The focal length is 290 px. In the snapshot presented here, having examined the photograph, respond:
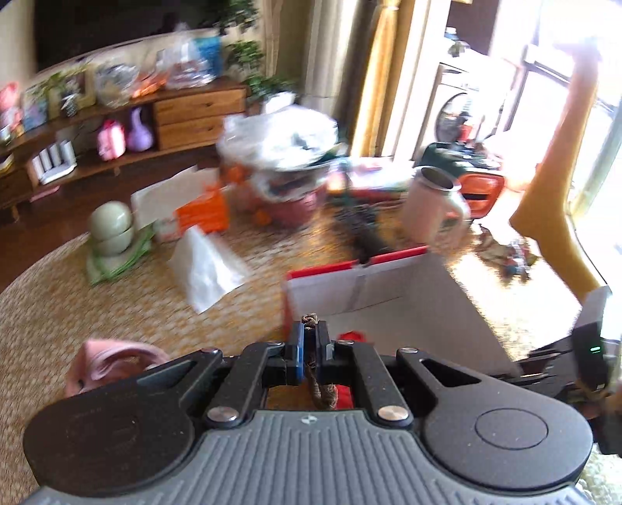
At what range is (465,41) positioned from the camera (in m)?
1.47

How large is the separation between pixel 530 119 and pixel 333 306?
2.92 m

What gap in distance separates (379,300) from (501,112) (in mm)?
2717

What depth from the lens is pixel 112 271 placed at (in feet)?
1.34

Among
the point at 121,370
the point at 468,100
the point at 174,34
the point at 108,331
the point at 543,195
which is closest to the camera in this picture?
the point at 121,370

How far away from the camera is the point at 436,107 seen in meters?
1.58

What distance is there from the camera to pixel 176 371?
0.08m

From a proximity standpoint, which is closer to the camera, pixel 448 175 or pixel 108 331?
pixel 108 331

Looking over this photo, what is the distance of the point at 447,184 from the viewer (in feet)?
1.62

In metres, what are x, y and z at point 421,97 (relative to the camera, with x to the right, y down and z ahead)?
(0.704, -0.991, 1.496)

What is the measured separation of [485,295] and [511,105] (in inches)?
104.97

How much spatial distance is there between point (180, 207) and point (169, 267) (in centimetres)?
10.1

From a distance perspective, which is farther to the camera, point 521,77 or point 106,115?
point 521,77

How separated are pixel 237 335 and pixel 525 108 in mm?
3082

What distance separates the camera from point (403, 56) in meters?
1.27

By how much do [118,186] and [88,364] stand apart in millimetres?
1524

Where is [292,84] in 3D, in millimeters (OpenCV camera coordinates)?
(-93, -1033, 1506)

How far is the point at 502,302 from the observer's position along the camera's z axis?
0.46 meters

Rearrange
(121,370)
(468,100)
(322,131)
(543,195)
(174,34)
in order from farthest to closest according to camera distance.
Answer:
(468,100), (174,34), (543,195), (322,131), (121,370)

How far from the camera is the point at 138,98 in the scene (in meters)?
1.20

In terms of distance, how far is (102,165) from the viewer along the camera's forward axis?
129.0 cm

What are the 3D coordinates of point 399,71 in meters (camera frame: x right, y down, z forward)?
(0.521, -1.059, 1.348)

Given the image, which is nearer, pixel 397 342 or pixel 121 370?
pixel 121 370
